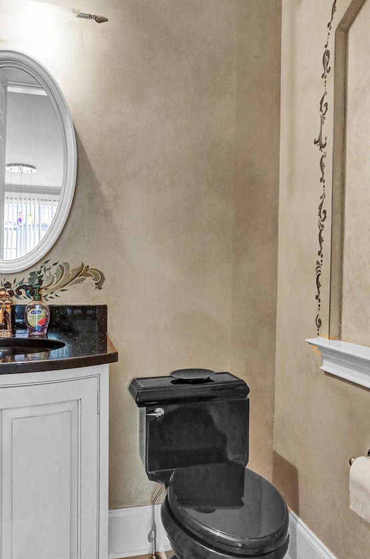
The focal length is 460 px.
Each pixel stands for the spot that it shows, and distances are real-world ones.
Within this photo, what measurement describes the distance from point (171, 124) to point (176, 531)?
1.55m

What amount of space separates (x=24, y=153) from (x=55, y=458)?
1151 millimetres

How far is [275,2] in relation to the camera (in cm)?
198

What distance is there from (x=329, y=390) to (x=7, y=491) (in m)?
1.05

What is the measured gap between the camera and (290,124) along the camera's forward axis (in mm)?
1897

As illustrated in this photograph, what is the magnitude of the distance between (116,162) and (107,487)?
124 centimetres

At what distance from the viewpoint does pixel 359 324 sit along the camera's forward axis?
1.46 meters

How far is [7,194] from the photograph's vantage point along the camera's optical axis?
1804 millimetres

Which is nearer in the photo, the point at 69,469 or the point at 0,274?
the point at 69,469

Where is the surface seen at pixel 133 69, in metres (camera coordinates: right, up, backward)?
(-0.21, 0.88, -1.95)

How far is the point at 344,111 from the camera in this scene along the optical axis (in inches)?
61.1

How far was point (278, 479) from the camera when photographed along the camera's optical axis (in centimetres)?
195

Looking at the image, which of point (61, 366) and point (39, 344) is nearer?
point (61, 366)

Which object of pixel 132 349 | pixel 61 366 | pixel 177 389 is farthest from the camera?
pixel 132 349

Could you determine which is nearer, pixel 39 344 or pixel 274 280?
pixel 39 344

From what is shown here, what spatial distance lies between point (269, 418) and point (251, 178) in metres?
1.05

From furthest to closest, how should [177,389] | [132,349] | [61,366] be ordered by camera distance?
[132,349] → [177,389] → [61,366]

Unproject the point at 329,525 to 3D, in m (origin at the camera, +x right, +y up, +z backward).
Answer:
(0.49, -0.84, -1.58)

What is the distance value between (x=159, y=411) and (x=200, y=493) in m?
0.33

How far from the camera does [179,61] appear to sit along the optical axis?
78.7 inches

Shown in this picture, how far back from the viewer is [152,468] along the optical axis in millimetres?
1625

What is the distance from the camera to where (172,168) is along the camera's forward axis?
6.61 feet

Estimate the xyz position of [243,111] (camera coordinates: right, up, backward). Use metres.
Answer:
(0.26, 0.75, -2.06)
